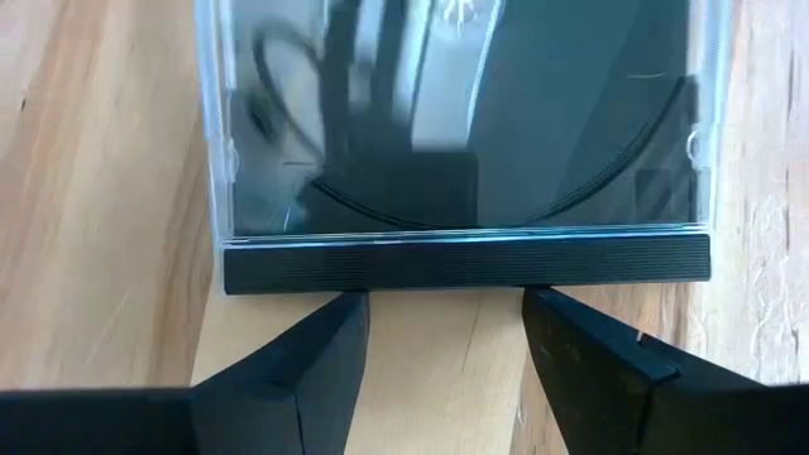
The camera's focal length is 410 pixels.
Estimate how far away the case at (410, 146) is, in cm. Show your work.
True size ≈ 14.0 cm
Opposite edges: (209, 146), (718, 146)
Size in pixels = 718 - 209 = 509 px
Distance = focal length × true size / size in pixels = 410 × 14.0 / 509 = 11.3 cm
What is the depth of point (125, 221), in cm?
11.3
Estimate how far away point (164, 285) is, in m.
0.11
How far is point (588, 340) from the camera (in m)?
0.07
